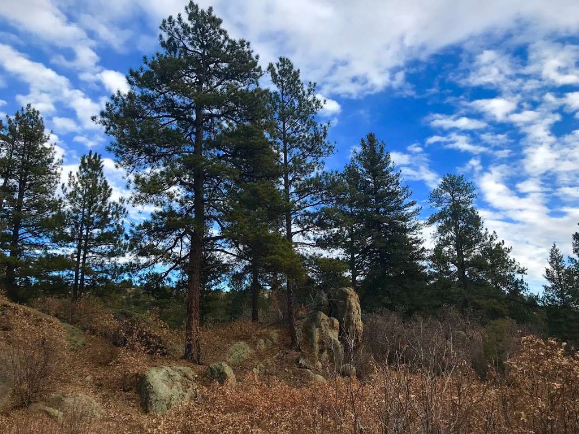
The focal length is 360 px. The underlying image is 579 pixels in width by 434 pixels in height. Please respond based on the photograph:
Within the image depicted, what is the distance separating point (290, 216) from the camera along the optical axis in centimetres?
1814

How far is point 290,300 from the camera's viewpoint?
691 inches

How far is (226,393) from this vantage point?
30.2 ft

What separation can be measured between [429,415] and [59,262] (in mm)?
18773

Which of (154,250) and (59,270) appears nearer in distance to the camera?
(154,250)

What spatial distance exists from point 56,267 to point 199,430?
1418 centimetres

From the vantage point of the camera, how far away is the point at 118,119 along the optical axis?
13.1 m

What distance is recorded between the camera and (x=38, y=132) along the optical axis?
20.5m

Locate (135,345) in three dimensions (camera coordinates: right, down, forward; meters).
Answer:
(-5.24, 4.39, 12.23)

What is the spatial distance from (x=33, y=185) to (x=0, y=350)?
1361cm

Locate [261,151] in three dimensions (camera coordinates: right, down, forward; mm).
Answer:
(-1159, -2705, 14828)

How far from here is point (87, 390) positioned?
9.63 m

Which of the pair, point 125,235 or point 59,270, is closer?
point 125,235

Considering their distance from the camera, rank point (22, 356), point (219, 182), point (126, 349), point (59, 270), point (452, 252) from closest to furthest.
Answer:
point (22, 356) → point (126, 349) → point (219, 182) → point (59, 270) → point (452, 252)

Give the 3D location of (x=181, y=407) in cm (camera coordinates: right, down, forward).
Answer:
(-257, 452, 851)

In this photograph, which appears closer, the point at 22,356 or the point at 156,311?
the point at 22,356

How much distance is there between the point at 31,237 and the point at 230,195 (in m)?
12.6

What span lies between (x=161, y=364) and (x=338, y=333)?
376 inches

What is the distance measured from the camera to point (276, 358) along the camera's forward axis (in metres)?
15.8

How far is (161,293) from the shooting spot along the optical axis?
1454 centimetres

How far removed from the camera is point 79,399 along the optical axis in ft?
27.9

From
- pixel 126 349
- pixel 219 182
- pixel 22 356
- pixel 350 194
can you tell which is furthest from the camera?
pixel 350 194

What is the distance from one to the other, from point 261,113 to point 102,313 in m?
10.5
